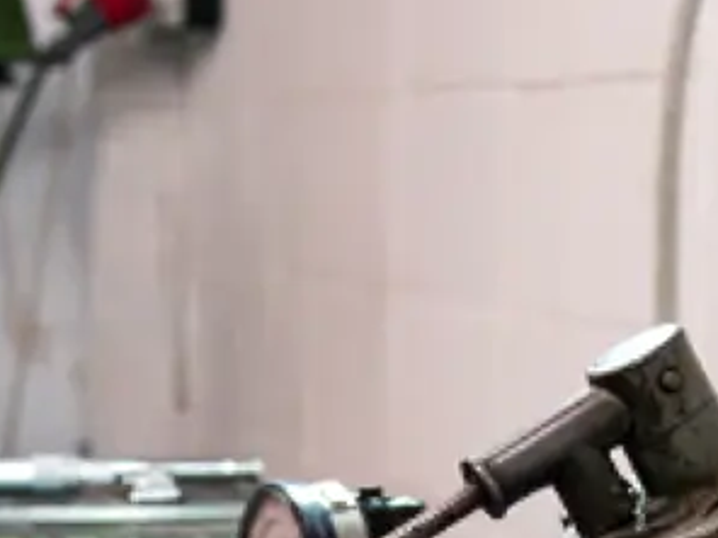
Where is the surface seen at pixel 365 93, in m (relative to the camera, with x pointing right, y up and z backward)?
(0.00, 0.17, -2.73)

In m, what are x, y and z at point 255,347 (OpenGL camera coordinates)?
(-0.12, -0.09, -3.11)

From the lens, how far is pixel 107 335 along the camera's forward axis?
3.65 metres

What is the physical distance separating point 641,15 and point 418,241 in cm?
56

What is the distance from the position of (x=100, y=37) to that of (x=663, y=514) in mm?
2615

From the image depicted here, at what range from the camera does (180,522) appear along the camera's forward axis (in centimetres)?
148

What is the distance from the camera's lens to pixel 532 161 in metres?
2.32

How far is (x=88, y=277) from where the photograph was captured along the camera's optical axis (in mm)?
3715

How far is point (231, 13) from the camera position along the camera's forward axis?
3.18 meters

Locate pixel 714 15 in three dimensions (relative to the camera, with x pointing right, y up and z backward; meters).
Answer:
(0.23, 0.17, -1.93)

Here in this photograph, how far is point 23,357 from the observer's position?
12.7 ft

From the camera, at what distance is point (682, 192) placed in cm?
204

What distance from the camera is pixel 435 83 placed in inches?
100

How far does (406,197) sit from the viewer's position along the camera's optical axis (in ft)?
8.63
